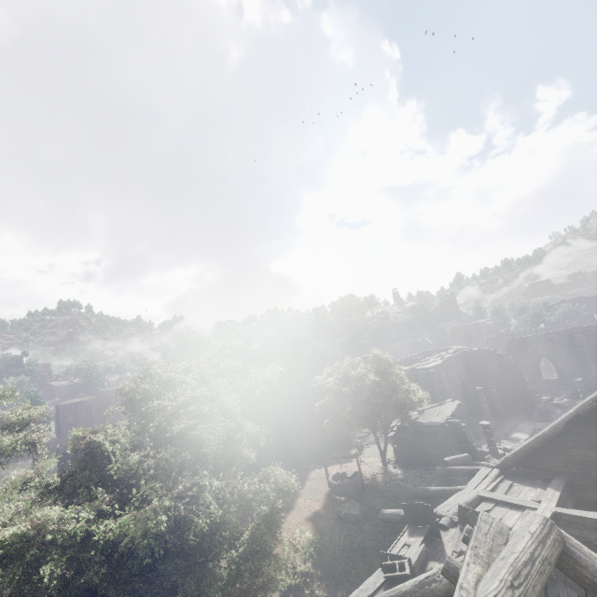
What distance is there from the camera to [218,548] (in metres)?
7.77

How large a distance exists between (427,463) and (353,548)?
870 cm

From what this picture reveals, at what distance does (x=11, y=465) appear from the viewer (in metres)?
32.8

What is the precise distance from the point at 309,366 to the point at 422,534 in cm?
3088

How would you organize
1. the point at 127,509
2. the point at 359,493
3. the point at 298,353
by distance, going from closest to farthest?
the point at 127,509 → the point at 359,493 → the point at 298,353

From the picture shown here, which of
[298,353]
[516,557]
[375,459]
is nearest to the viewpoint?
[516,557]

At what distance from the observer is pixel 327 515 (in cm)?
1485

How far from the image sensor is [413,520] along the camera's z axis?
956 centimetres

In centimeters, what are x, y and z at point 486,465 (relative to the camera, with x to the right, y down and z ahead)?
(940, 833, 1493)

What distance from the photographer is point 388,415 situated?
18297mm

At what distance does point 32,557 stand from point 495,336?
286 feet

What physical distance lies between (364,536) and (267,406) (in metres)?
11.0

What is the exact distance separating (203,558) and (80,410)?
1827 inches

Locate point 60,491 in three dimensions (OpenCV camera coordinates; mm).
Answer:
(-6250, 5052, 7828)

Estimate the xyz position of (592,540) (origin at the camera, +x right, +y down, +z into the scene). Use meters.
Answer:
(8.40, 6.91, 8.52)

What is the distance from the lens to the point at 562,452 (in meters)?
11.1

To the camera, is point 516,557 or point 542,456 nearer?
point 516,557

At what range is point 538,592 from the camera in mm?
3299

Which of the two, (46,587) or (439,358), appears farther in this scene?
(439,358)

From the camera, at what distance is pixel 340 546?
492 inches

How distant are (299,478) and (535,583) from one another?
1896 cm

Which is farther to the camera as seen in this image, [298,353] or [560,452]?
[298,353]

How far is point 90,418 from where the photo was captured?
4316cm
